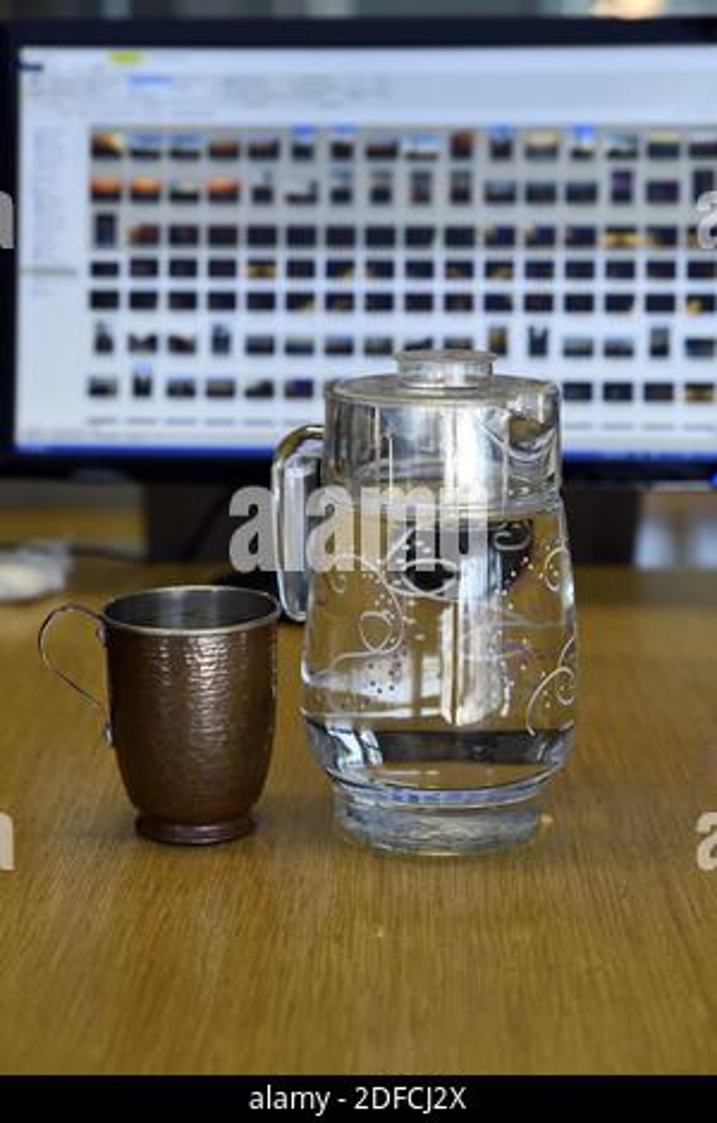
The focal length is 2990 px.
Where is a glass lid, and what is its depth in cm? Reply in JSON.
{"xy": [440, 381], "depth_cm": 134.3}
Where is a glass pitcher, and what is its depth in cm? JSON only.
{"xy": [431, 600], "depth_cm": 130.1}
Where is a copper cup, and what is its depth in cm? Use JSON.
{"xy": [187, 706], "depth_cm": 131.1}
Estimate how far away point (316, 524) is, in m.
1.349
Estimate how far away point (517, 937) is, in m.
1.236
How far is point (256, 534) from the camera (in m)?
1.899
